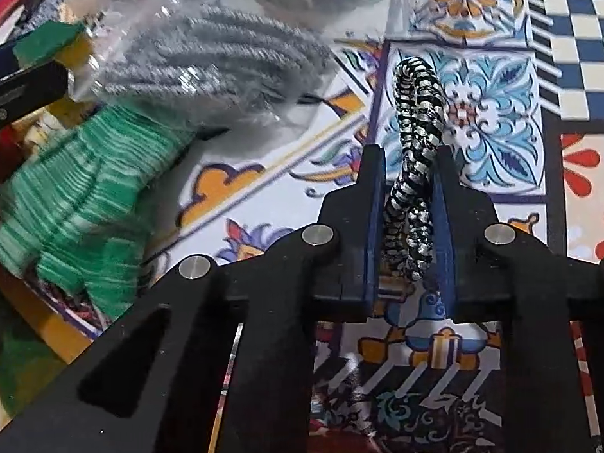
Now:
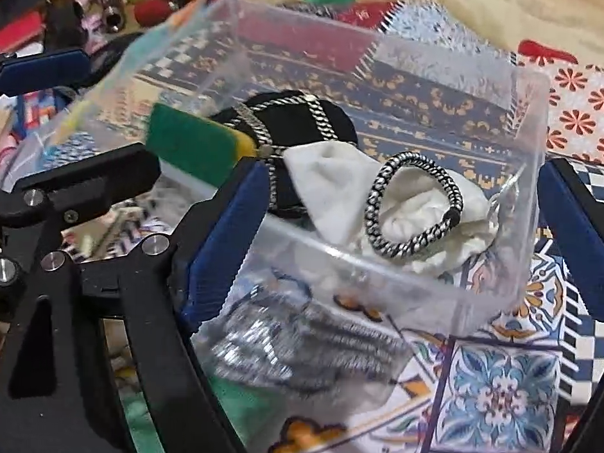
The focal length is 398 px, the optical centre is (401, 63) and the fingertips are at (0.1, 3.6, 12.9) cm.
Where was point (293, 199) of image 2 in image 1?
out of view
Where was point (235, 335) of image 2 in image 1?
[131, 47]
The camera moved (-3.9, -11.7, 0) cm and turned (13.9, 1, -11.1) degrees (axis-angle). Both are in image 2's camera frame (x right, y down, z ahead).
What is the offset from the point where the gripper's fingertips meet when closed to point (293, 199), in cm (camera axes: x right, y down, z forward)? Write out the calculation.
Match in image 1: out of view, so can't triangulate
Estimated depth ≈ 21.9 cm
Right of the camera ≈ -6.3 cm
Down from the camera ≈ 8.1 cm
Offset = (right, down, depth) − fingertips = (-6.3, 8.1, 21.9) − (0.1, 3.6, 12.9) = (-6.4, 4.5, 9.0) cm
Would closing now pinch that exact spot? no
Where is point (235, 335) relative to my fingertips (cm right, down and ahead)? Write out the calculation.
Match in image 1: (131, 47)
Lens distortion: too large to triangulate
Estimated depth ≈ 13.6 cm
Right of the camera ≈ -7.5 cm
Down from the camera ≈ 12.2 cm
Offset = (right, down, depth) − fingertips = (-7.5, 12.2, 13.6) − (0.1, 3.6, 12.9) = (-7.6, 8.6, 0.7) cm
Would closing now pinch that exact spot? no
